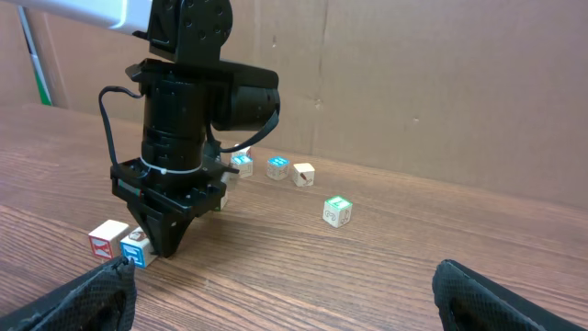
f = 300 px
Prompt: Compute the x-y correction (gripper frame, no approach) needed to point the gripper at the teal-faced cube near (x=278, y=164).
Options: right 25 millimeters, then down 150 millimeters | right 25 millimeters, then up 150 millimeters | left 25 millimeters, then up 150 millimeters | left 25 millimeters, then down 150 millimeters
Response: left 25 millimeters, then down 150 millimeters

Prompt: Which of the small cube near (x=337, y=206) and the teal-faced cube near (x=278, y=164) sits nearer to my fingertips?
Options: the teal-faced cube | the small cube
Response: the small cube

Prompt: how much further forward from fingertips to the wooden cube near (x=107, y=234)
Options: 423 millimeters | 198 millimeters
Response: 198 millimeters

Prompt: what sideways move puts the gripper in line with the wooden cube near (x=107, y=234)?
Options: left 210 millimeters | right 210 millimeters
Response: left 210 millimeters

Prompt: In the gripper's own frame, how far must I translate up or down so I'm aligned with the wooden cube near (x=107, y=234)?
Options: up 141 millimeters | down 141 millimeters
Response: down 141 millimeters

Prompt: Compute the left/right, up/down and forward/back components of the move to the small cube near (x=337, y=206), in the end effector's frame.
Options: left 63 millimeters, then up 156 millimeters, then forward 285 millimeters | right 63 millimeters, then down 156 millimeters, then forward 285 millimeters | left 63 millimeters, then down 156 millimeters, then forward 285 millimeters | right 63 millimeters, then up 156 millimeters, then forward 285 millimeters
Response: right 63 millimeters, then down 156 millimeters, then forward 285 millimeters

